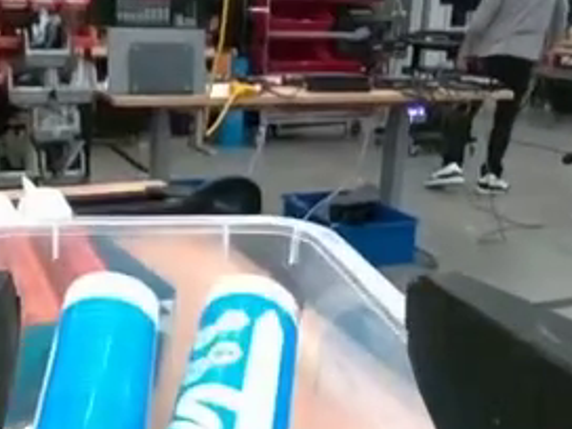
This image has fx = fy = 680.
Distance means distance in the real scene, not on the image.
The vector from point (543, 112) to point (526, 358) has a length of 6.1 m.
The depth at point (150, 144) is 2.6 m.
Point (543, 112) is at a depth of 5.8 m.
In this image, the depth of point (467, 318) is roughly 0.1 m.
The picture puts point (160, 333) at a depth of 0.3 m.
